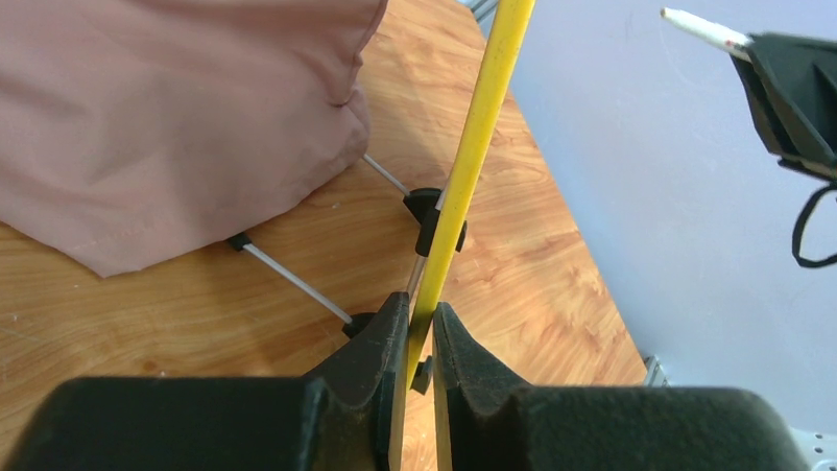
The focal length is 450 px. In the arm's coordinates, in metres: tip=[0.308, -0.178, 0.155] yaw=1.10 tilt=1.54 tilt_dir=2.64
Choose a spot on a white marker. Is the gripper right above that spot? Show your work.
White marker: at (732, 42)
Spot straight below the gripper: (227, 407)
Gap right in the image ≈ 0.116 m
Gap up in the image ≈ 0.166 m
Image right, in the arm's axes = (cos(yaw), sin(yaw)) = (cos(1.10), sin(1.10)) = (0.454, 0.891)
Image up, in the arm's axes = (-sin(yaw), cos(yaw)) = (-0.891, 0.454)
Move = gap right * image right + gap up * image up = 0.116 * (0.454, 0.891) + 0.166 * (-0.891, 0.454) = (-0.095, 0.179) m
New position = tip + move = (0.308, -0.178) + (-0.095, 0.179) = (0.213, 0.001) m
Distance to move = sqrt((-0.095)^2 + 0.179^2) = 0.203 m
Lined up (within 0.02 m)? 0.203 >= 0.02, so no
